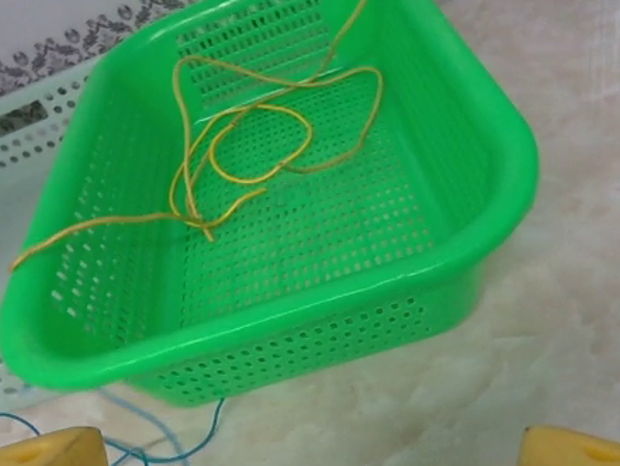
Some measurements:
The 3D distance between the spot at <482, 128> and the spot at <149, 204> comes to 259 mm.
The 3D distance between the spot at <506, 396> and the spot at <287, 130> comes to 290 mm.
The 3D distance between the spot at <575, 321> and the spot at <558, 392> comes to 40 mm.
The camera is separated from the spot at <506, 396> by 259 mm.
The camera depth at the spot at <149, 204> is 419 mm.
The camera's distance to the spot at <287, 130> is greater than its distance to the spot at <482, 128> by 212 mm.
As far as I can tell, the spot at <137, 2> is 549 mm from the camera.
The spot at <575, 321> is at a depth of 274 mm.
